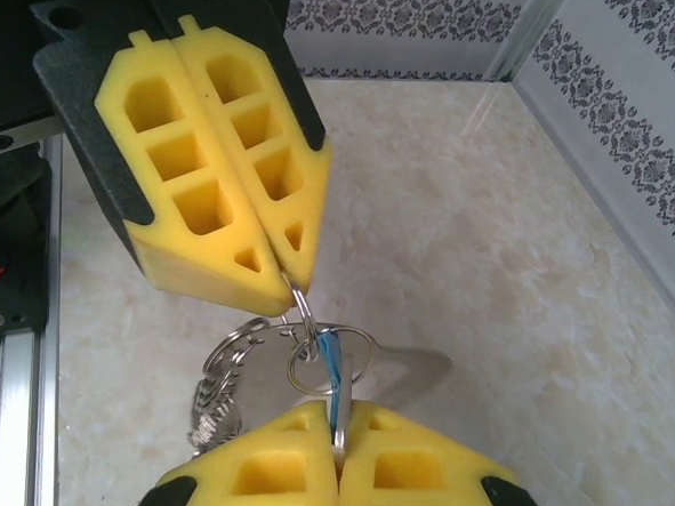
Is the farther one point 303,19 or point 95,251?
point 303,19

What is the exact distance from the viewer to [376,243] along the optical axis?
1.746 ft

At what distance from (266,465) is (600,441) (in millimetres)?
505

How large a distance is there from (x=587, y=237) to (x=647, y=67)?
0.252 metres

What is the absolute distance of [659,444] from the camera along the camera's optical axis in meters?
0.471

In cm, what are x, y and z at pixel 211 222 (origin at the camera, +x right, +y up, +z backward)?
(-3.0, 0.7, -10.9)

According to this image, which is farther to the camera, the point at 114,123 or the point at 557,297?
the point at 557,297

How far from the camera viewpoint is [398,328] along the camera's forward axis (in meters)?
0.476

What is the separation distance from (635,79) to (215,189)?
748 millimetres

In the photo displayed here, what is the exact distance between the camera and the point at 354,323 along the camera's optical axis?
0.468 metres

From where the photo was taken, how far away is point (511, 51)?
820mm

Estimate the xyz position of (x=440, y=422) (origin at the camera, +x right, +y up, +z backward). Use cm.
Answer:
(9.9, -16.3, -43.0)

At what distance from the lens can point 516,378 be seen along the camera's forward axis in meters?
0.475

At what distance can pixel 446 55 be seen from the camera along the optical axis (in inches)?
31.64

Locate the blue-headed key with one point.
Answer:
[334, 372]

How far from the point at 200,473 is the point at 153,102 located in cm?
7.6

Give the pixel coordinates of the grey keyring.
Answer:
(302, 306)

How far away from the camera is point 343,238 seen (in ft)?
1.721

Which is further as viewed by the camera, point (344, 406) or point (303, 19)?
point (303, 19)
